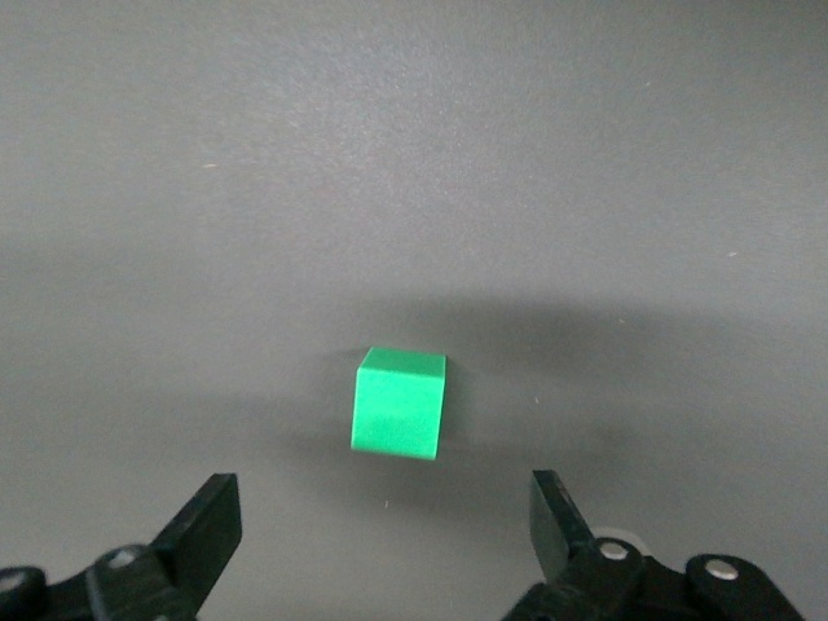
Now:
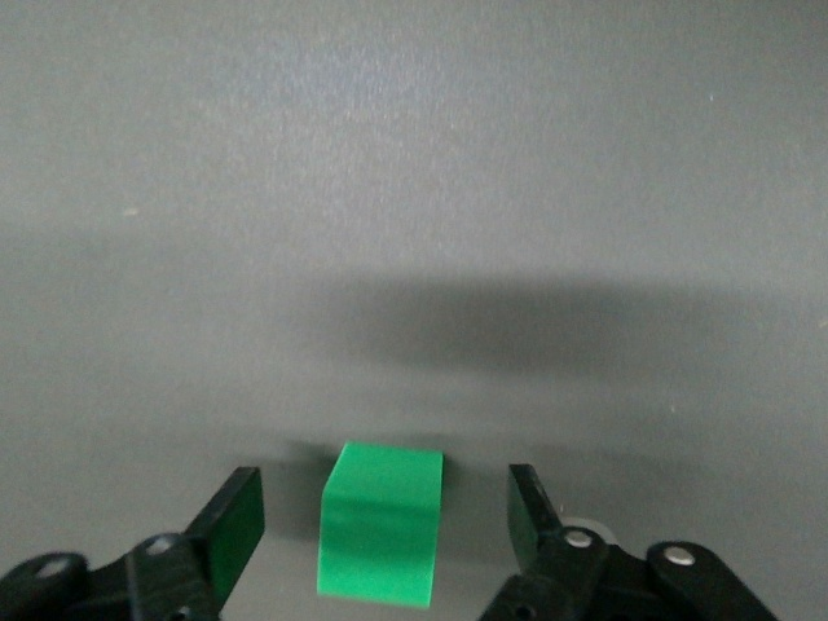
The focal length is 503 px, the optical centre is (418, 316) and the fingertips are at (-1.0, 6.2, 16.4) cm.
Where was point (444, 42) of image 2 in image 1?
[451, 39]
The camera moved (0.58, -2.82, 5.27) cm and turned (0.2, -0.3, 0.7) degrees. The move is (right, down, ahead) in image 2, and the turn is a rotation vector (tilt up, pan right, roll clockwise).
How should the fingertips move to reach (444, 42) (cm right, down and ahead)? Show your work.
In image 1: (451, 39)
Lens distortion: small
With the camera's turn undone = (451, 39) rotated by (-0.2, 0.3, -0.7) degrees = (450, 41)
Shift in x = 450 - 444 = 6 px, too small to triangulate
Depth by eye ≈ 15.1 cm
Right of the camera = (x - centre x) × depth / focal length = (444 - 418) × 15.1 / 503 = 0.8 cm
Down from the camera = (y - centre y) × depth / focal length = (42 - 316) × 15.1 / 503 = -8.2 cm
From the fingertips = (right, down, depth) - fingertips = (0.8, -8.2, 15.1) - (-1.0, 6.2, 16.4) = (1.8, -14.4, -1.3) cm
If I closed now, would that point be between the fingertips? no
